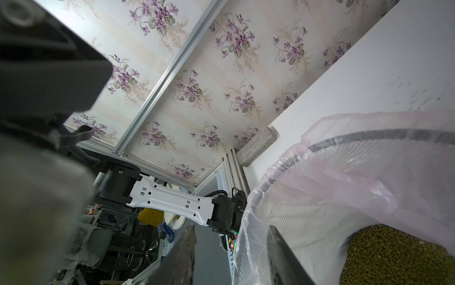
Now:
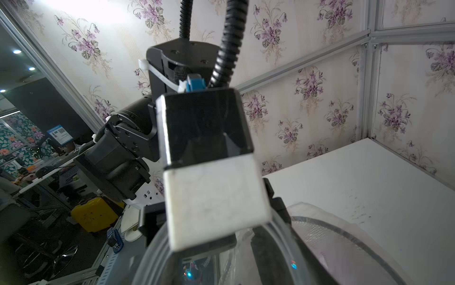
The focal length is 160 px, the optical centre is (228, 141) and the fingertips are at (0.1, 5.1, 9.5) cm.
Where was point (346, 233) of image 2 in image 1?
[422, 132]
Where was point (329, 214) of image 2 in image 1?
[375, 115]
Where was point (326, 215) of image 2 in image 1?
[370, 118]
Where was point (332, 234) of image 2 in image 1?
[389, 146]
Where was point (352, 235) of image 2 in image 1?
[436, 132]
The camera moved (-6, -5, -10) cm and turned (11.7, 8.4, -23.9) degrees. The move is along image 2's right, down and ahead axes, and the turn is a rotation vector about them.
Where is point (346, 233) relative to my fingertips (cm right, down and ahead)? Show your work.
In image 1: (422, 132)
Lens distortion: small
Without the rotation = (422, 132) rotated by (-11.7, -8.4, 23.9) degrees = (364, 231)
Disparity in x = 364 - 346 = 18 px
Pixels from centre = 364 - 228 = 136 px
Depth = (focal length * move right - pixels from centre * move ahead) / disparity = (160 * (-6) - 136 * (-10)) / 18 = (-960 - (-1360)) / 18 = 400 / 18 = 22.2 cm
Right of the camera ≈ 16.4 cm
Down from the camera ≈ 11.9 cm
From the fingertips = (right, down, depth) - fingertips = (16.4, 11.9, 22.2) - (0.1, 5.1, 9.5) = (16.3, 6.8, 12.7) cm
If I closed now, would that point be between the fingertips? no
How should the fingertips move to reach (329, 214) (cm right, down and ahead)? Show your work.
In image 1: (375, 115)
Lens distortion: small, but non-square pixels can throw off triangulation
Depth ≈ 24.9 cm
Right of the camera ≈ 15.6 cm
Down from the camera ≈ 10.7 cm
From the fingertips = (right, down, depth) - fingertips = (15.6, 10.7, 24.9) - (0.1, 5.1, 9.5) = (15.5, 5.6, 15.4) cm
If I closed now, would that point be between the fingertips? no
